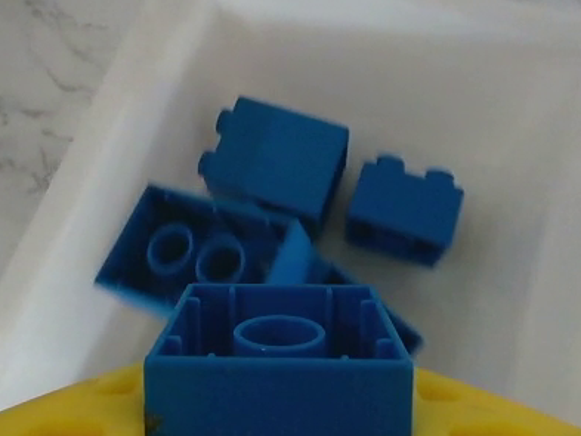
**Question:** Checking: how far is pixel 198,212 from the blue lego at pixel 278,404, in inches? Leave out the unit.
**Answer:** 3.7

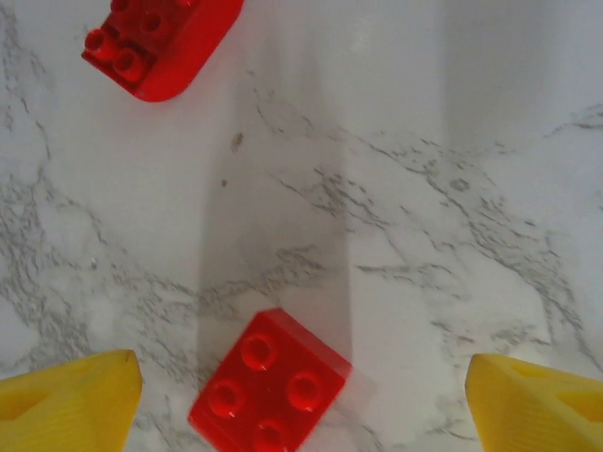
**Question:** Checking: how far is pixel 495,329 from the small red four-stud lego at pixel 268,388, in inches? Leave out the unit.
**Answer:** 2.7

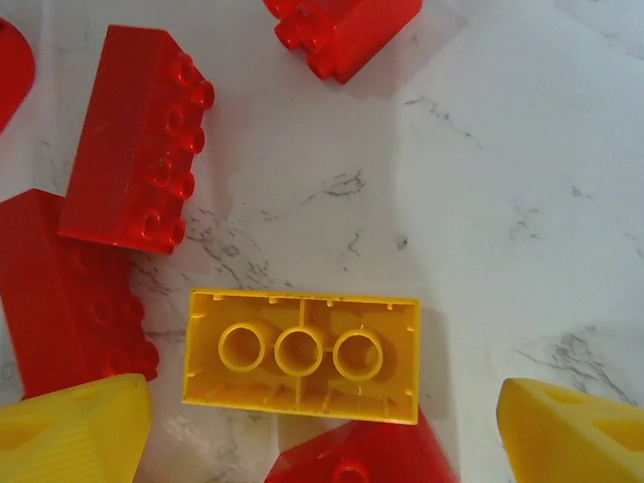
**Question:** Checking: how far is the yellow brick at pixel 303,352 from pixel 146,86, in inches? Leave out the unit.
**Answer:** 3.4

